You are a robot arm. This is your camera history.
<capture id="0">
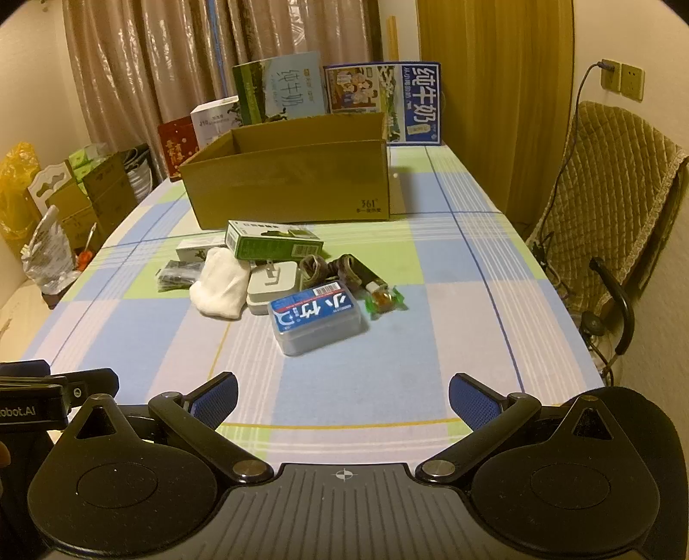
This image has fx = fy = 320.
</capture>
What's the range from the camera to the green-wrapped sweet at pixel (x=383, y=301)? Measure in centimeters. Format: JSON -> {"value_cm": 33.7}
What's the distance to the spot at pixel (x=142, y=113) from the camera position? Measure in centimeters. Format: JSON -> {"value_cm": 133.3}
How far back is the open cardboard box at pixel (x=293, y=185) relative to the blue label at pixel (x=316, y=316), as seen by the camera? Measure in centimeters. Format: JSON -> {"value_cm": 15.6}
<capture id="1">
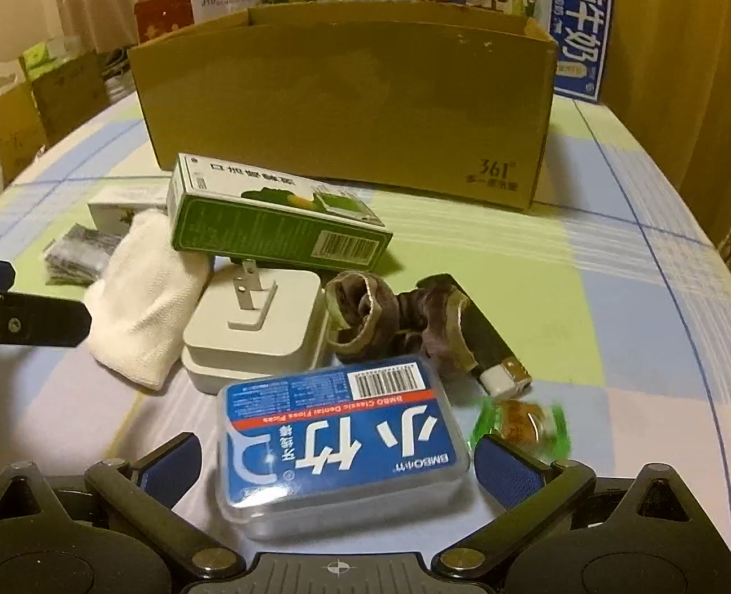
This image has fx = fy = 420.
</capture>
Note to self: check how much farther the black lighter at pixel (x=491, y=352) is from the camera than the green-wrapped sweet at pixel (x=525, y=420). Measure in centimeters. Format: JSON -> {"value_cm": 3.9}
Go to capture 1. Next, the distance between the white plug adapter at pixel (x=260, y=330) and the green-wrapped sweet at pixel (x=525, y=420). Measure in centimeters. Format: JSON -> {"value_cm": 11.5}
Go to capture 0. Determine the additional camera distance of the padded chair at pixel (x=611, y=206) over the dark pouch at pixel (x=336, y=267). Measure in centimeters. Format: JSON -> {"value_cm": 21.8}
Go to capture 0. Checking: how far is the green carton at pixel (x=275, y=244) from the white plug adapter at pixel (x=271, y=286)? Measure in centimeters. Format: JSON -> {"value_cm": 5.6}
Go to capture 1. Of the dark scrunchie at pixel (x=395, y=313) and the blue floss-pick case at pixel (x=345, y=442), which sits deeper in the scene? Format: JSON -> {"value": "dark scrunchie"}
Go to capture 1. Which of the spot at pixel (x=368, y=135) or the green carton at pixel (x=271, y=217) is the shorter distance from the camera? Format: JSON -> {"value": "green carton at pixel (x=271, y=217)"}
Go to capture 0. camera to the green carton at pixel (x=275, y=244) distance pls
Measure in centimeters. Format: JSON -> {"value_cm": 37.6}
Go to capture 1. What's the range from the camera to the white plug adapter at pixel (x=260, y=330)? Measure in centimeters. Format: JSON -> {"value_cm": 17.5}
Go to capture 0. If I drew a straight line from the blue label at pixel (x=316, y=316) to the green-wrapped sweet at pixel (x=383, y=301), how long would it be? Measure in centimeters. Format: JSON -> {"value_cm": 7.6}
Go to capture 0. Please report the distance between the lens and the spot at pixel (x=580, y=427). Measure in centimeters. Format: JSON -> {"value_cm": 6.6}
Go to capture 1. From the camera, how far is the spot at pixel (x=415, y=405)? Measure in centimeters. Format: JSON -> {"value_cm": 14.1}
